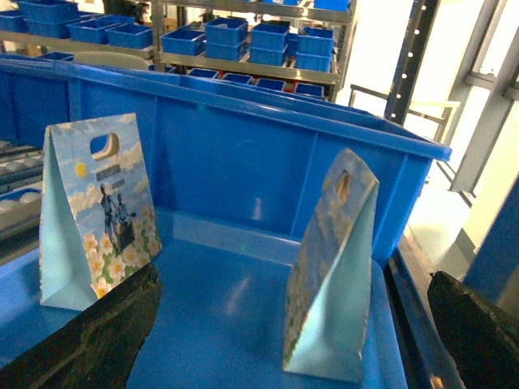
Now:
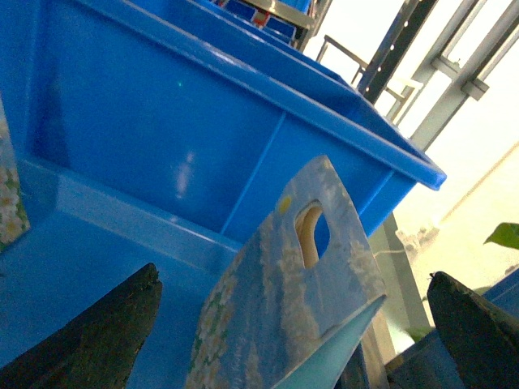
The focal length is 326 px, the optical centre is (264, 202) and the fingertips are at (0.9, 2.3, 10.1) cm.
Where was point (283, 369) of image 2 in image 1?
[338, 250]
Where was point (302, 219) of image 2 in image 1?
[340, 187]
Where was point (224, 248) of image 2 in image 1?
[293, 243]
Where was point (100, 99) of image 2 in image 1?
[193, 158]
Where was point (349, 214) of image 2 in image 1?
[361, 165]
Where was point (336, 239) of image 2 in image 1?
[355, 179]
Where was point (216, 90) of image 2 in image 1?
[267, 130]
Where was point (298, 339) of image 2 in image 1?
[343, 232]
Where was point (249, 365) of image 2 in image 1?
[321, 269]
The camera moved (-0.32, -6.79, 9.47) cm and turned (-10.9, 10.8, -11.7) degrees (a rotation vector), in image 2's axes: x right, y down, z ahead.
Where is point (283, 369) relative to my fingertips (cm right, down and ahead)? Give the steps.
In image 1: (338, 250)
Lens distortion: small
Corrected for the turn = (338, 250) rotated by (10.9, -10.8, 11.7) degrees = (270, 195)
Shift in y = 195 - 369 = -174 px
Pixels from centre = 195 - 202 = -7 px
Depth = (focal length * move down - pixels from centre * move ahead) / shift = (326 * (-6.79) - (-7) * 9.47) / (-174) = (-2213.54 - (-66.29)) / (-174) = -2147.25 / (-174) = 12.3 cm
Right of the camera = (x - centre x) * depth / focal length = (283 - 264) * 12.3 / 326 = 0.7 cm
Down from the camera = (y - centre y) * depth / focal length = (369 - 202) * 12.3 / 326 = 6.3 cm
From the fingertips = (right, down, depth) - fingertips = (0.7, 6.3, 12.3) - (0.9, 2.3, 10.1) = (-0.2, 4.0, 2.2) cm
Would the fingertips close on that exact spot? no
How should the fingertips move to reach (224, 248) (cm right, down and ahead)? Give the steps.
In image 1: (293, 243)
Lens distortion: small
Corrected for the turn = (293, 243) rotated by (10.9, -10.8, 11.7) degrees = (229, 180)
Shift in y = 180 - 248 = -68 px
Pixels from centre = 180 - 202 = -22 px
Depth = (focal length * move down - pixels from centre * move ahead) / shift = (326 * (-6.79) - (-22) * 9.47) / (-68) = (-2213.54 - (-208.34)) / (-68) = -2005.2 / (-68) = 29.5 cm
Right of the camera = (x - centre x) * depth / focal length = (224 - 264) * 29.5 / 326 = -3.6 cm
Down from the camera = (y - centre y) * depth / focal length = (248 - 202) * 29.5 / 326 = 4.2 cm
From the fingertips = (right, down, depth) - fingertips = (-3.6, 4.2, 29.5) - (0.9, 2.3, 10.1) = (-4.5, 1.9, 19.4) cm
Would the fingertips close on that exact spot? no
